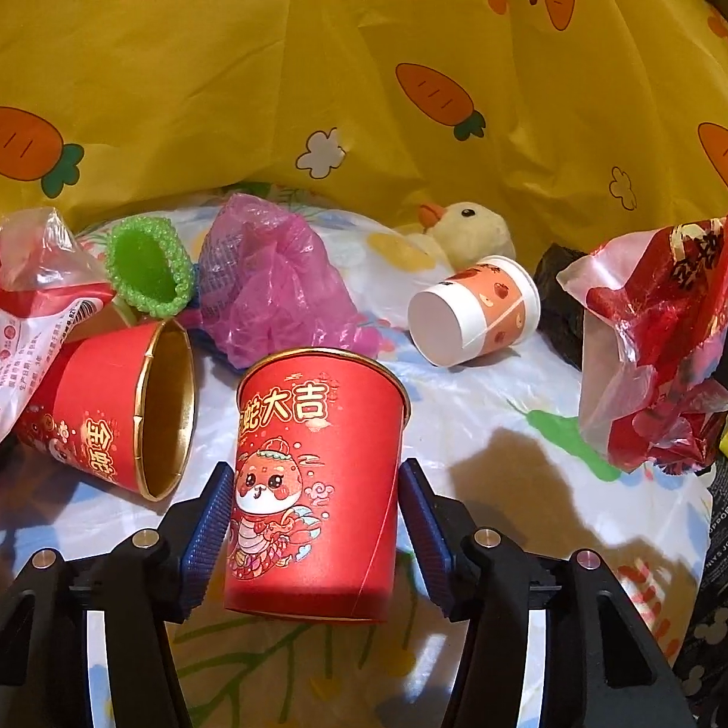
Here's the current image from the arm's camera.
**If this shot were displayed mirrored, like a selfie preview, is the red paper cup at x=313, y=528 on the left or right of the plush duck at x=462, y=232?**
right

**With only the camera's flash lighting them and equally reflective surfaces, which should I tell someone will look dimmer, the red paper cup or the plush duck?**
the plush duck

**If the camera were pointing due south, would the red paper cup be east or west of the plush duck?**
east

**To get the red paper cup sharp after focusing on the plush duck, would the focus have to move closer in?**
yes

